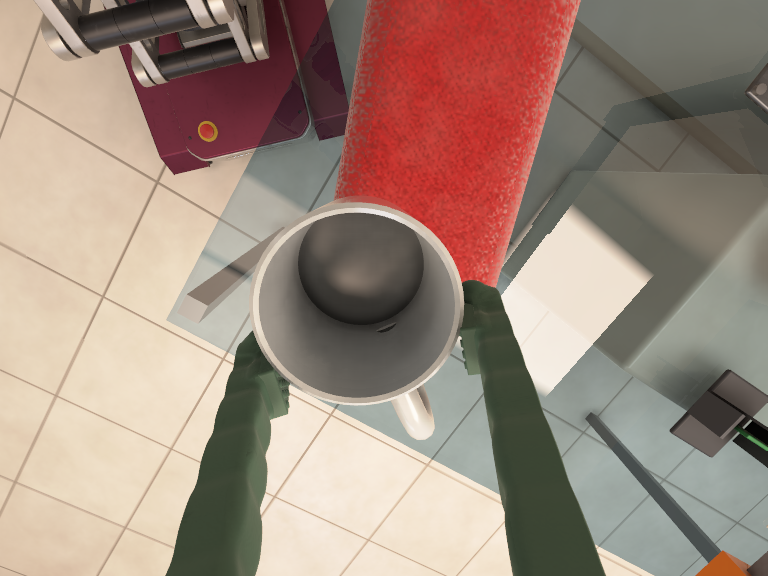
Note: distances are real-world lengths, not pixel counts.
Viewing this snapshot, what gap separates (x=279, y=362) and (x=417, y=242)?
3.48 inches

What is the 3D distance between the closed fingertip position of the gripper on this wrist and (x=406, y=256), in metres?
0.04

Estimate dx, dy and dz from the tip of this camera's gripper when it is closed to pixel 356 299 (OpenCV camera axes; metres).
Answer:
(-0.008, -0.013, 0.026)

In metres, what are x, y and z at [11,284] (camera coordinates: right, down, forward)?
(-1.252, -0.012, 1.361)

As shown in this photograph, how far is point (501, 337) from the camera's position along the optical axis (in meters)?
0.13

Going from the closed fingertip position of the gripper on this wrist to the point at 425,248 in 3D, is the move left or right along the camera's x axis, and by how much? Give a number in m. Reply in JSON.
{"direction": "right", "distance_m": 0.023}

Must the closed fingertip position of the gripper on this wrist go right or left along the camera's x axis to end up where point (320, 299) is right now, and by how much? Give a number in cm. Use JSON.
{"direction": "left", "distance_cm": 2.6}

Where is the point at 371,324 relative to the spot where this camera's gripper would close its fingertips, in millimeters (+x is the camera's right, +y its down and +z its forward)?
(-1, 0, 29)

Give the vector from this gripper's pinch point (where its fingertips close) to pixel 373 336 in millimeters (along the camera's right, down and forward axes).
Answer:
(1, 4, 16)

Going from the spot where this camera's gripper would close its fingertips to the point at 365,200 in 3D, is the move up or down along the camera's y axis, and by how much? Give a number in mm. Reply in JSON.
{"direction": "up", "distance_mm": 48}

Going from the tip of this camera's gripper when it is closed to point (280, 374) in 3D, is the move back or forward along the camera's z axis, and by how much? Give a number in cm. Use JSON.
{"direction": "back", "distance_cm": 3.5}

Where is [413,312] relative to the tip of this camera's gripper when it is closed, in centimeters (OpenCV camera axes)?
(1.9, -0.7, 1.4)

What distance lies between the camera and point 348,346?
0.18 m

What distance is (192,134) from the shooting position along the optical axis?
1.00 meters

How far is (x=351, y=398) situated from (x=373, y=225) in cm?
8.3

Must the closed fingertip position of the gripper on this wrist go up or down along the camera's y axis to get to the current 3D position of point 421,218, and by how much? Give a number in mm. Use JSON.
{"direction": "up", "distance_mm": 87}

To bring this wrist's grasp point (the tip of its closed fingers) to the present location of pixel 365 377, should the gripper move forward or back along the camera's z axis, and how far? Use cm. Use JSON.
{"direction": "back", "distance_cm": 1.8}

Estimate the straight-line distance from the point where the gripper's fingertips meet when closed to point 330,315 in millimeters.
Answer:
35

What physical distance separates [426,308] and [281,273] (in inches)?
2.44

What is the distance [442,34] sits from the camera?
0.35m
